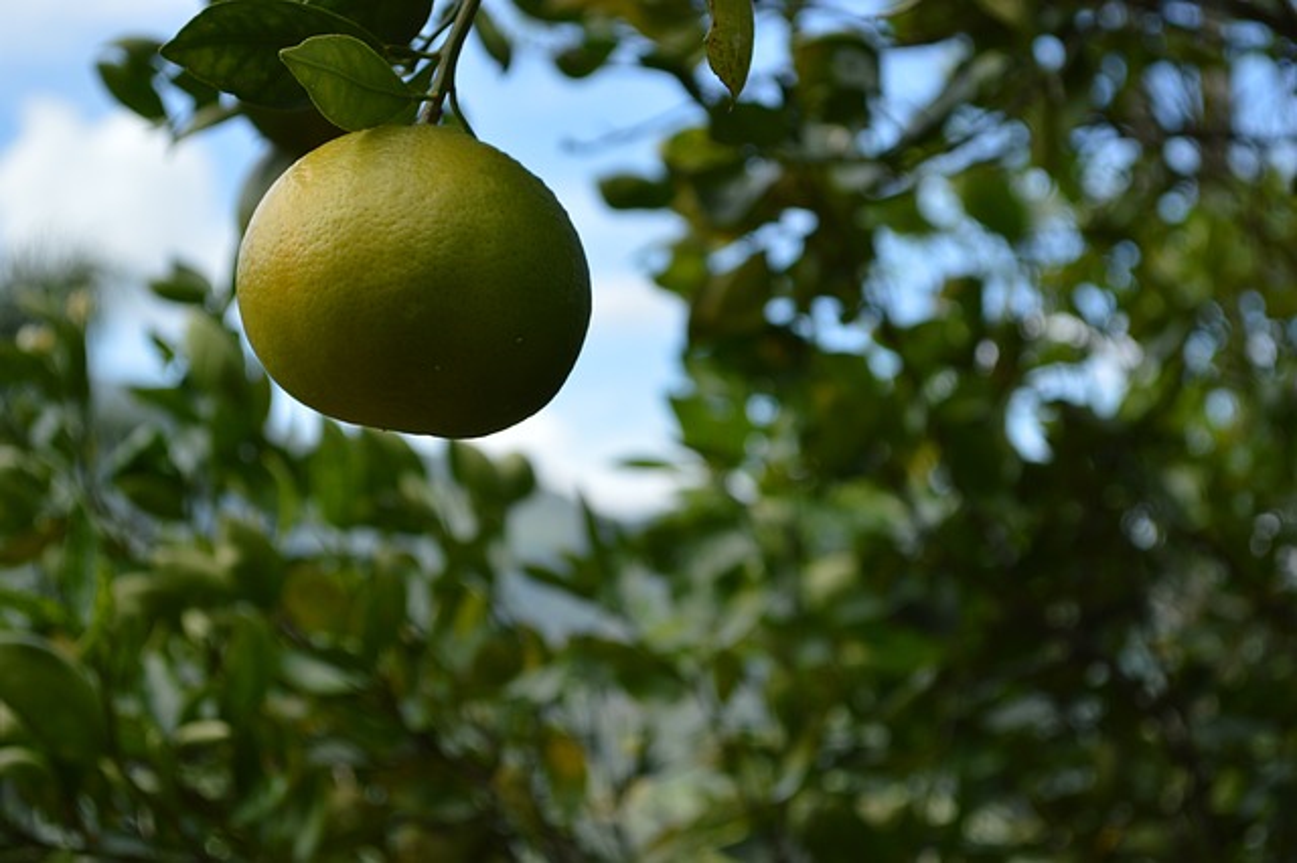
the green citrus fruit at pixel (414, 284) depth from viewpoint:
55.4 cm
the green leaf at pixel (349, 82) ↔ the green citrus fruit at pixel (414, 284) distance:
5.0 cm
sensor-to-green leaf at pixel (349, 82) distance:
55.5 cm
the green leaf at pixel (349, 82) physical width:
2.0 cm
